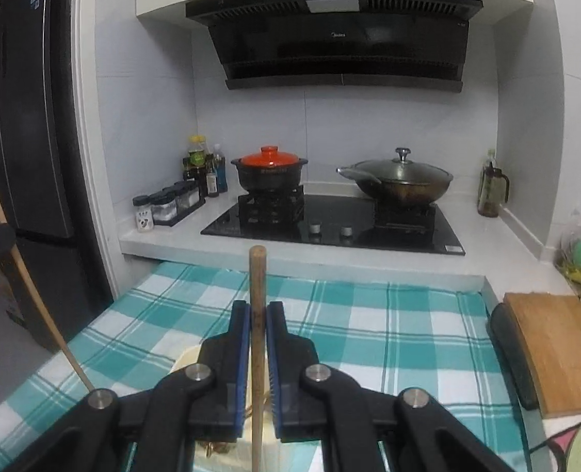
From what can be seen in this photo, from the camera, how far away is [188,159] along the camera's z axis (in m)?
1.166

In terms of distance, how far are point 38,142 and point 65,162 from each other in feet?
0.595

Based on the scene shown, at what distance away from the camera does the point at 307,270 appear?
29.82 inches

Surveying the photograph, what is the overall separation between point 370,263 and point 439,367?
0.310 m

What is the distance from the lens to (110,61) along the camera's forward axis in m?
0.723

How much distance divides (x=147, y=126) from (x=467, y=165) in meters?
1.193

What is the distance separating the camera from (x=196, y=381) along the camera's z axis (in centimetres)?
7.2

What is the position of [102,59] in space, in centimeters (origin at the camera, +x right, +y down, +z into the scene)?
(-52.9, -51.2, 69.3)

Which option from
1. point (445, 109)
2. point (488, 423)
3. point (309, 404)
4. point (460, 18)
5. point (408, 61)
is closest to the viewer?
point (309, 404)

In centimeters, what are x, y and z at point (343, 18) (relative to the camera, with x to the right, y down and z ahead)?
(18.6, -67.8, 81.9)

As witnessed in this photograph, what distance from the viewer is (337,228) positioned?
0.915 meters

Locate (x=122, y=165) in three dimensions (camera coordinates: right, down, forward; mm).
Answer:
(-512, -214, 856)

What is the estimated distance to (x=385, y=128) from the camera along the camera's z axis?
1.118m

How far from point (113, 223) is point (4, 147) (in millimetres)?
658

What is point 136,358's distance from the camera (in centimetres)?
51.1

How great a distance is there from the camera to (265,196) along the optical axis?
1.013m

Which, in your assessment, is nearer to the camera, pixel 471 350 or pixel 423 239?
pixel 471 350

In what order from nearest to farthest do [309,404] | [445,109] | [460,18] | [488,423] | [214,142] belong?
[309,404] < [488,423] < [460,18] < [445,109] < [214,142]

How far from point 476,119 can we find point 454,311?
31.25 inches

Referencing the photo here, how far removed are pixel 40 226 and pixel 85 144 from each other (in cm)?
48.2

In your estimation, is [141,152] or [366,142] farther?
[366,142]

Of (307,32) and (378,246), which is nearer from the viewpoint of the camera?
(378,246)

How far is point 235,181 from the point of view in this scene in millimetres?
1350
